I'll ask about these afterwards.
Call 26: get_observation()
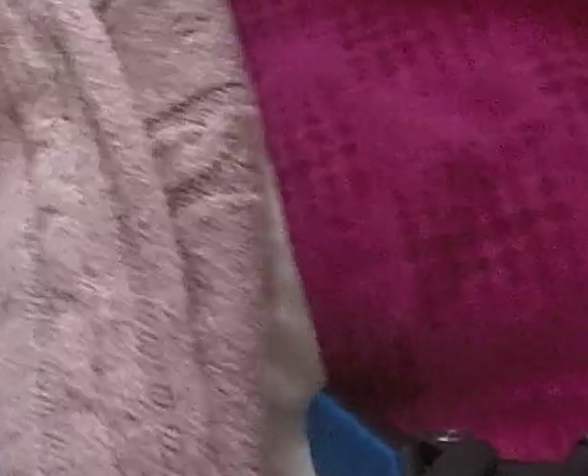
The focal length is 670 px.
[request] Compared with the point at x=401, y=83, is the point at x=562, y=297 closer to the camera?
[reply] yes
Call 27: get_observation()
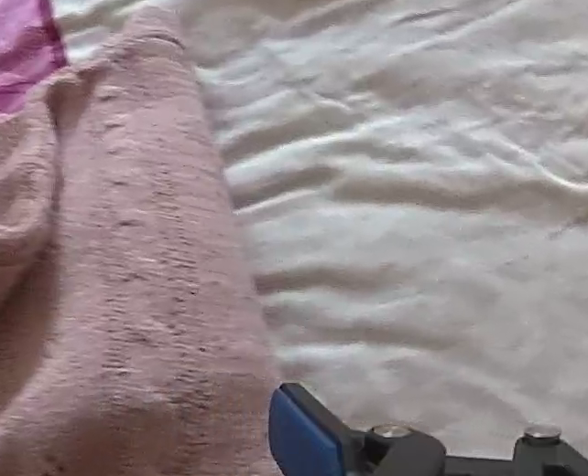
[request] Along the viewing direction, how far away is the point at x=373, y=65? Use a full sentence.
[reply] In camera coordinates, the point at x=373, y=65 has a depth of 13.1 inches.
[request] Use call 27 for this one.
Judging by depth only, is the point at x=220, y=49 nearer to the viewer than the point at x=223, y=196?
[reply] no
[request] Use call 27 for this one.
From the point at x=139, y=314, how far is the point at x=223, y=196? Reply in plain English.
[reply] Straight-line distance, the point at x=139, y=314 to the point at x=223, y=196: 2.6 inches.
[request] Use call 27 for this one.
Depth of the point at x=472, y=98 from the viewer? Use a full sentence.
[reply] The distance between the lens and the point at x=472, y=98 is 12.3 inches.
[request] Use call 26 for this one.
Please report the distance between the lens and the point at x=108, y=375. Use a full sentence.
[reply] The point at x=108, y=375 lies at roughly 5.2 inches from the camera.
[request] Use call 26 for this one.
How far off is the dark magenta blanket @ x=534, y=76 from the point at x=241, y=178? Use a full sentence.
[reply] distance from the point at x=241, y=178 to the dark magenta blanket @ x=534, y=76 is roughly 3.0 inches
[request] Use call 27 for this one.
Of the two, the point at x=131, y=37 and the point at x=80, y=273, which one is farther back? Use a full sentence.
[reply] Between the point at x=131, y=37 and the point at x=80, y=273, the more distant from the lens is the point at x=131, y=37.
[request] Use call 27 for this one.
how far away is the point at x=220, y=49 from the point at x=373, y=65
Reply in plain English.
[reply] Straight-line distance, the point at x=373, y=65 to the point at x=220, y=49: 3.3 inches.
